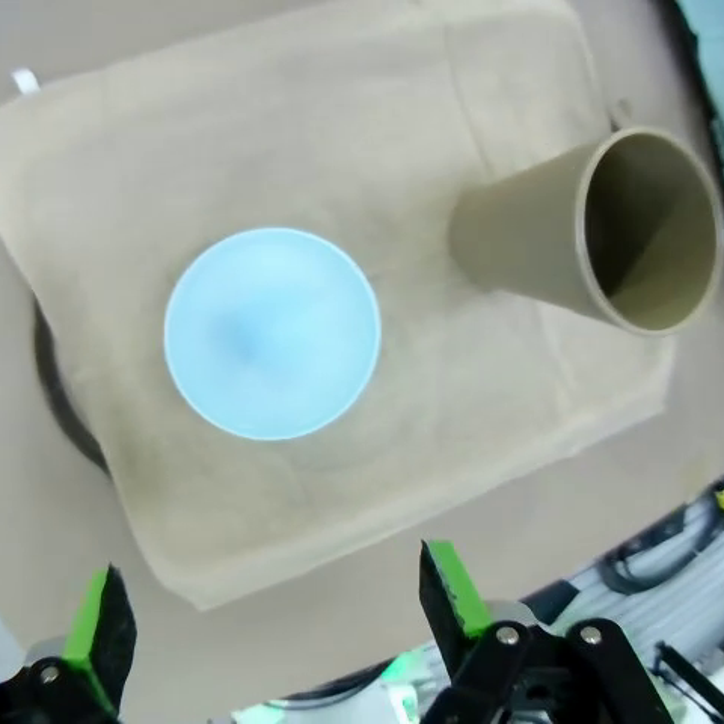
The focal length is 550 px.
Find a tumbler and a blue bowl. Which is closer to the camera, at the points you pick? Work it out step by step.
Tumbler: at (605, 233), depth ≈ 26.7 cm
Blue bowl: at (272, 334), depth ≈ 30.9 cm
Compare the depths: 26.7 < 30.9
Answer: tumbler
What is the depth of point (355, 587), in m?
0.395
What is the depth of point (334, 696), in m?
0.532
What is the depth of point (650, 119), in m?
0.346
